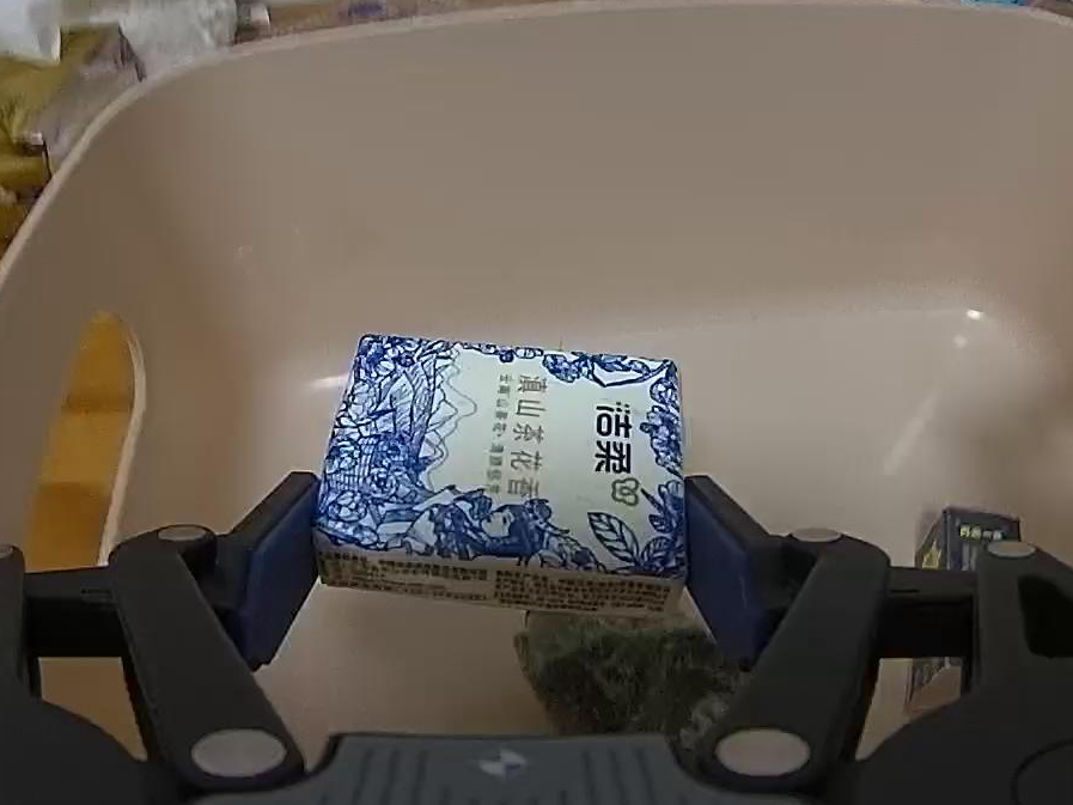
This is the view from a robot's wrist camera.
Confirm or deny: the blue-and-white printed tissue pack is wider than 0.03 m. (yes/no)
yes
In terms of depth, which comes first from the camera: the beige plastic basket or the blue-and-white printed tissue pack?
blue-and-white printed tissue pack
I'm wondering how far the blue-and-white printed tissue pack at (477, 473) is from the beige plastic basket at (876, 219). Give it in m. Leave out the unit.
0.180
